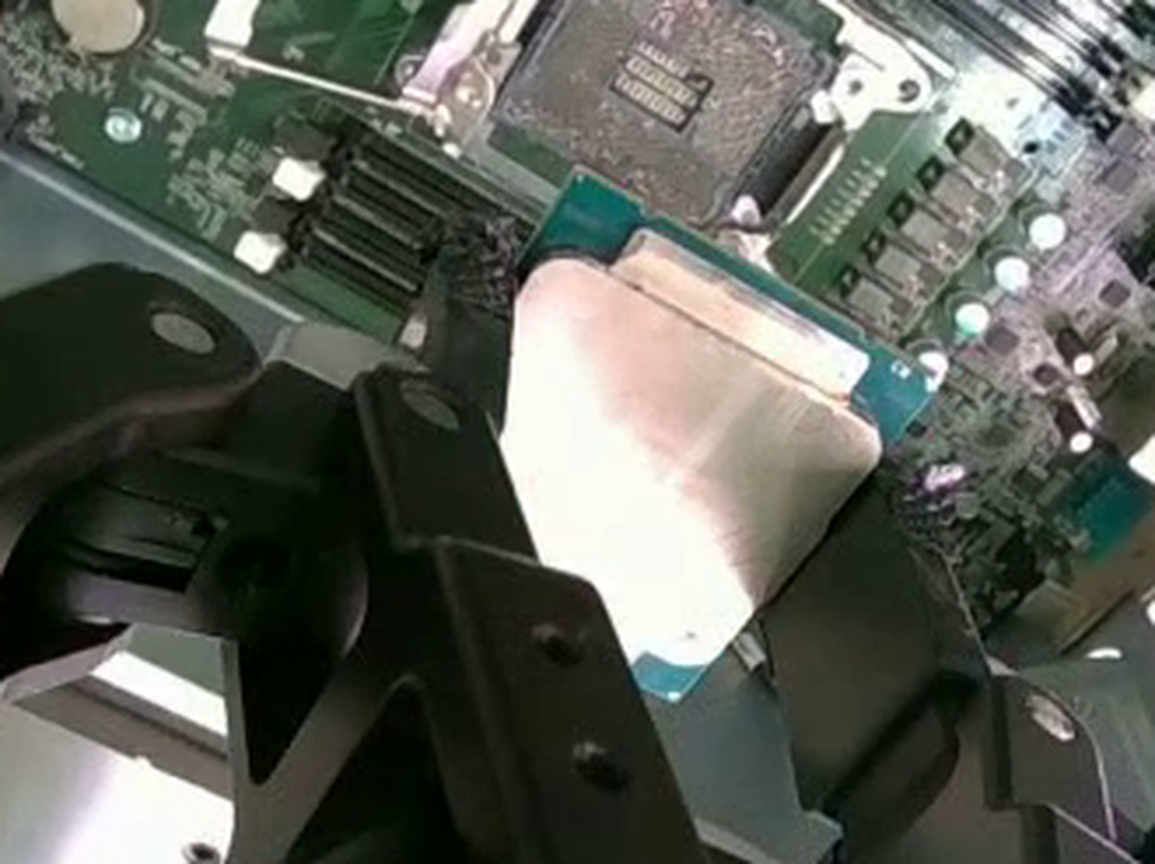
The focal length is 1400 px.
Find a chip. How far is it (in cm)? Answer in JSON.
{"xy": [652, 78], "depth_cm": 30.6}
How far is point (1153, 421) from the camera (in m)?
0.324
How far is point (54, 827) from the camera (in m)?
0.408
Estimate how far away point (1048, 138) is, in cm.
31.1
